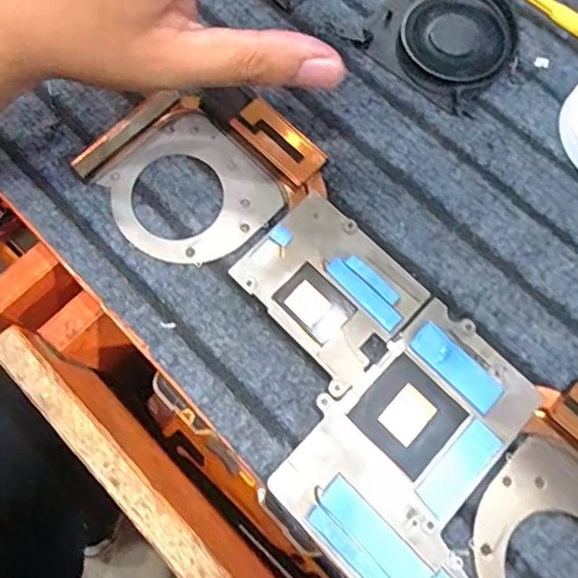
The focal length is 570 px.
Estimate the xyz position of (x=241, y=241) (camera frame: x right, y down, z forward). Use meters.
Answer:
(-0.026, -0.026, 0.299)

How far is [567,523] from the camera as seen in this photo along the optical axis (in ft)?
0.946

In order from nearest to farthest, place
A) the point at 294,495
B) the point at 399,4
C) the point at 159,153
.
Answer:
the point at 294,495
the point at 159,153
the point at 399,4

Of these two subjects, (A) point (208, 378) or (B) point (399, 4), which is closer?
(A) point (208, 378)

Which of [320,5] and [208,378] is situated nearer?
[208,378]

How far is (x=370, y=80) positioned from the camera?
0.332 meters

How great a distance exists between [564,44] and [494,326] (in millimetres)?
180

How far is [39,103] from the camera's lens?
30.4 centimetres

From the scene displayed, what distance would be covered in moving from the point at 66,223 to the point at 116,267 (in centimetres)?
3.7

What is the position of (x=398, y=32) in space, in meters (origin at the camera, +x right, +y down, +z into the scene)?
(0.065, -0.155, 0.336)

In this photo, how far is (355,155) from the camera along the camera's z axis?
31.9 cm

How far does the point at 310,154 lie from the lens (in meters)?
0.303

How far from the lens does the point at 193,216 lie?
0.300 metres

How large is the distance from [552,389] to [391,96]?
0.176 meters

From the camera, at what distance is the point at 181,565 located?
0.269 m

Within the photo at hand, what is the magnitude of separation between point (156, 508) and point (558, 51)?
0.337 m

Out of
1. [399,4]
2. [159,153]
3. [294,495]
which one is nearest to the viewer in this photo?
[294,495]

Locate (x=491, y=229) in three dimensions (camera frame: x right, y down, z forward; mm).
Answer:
(107, -34, 318)

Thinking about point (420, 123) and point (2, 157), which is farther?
point (420, 123)

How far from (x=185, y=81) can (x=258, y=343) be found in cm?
13.8

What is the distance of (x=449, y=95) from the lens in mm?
332

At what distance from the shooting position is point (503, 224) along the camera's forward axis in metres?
0.320

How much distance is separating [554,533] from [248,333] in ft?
0.534
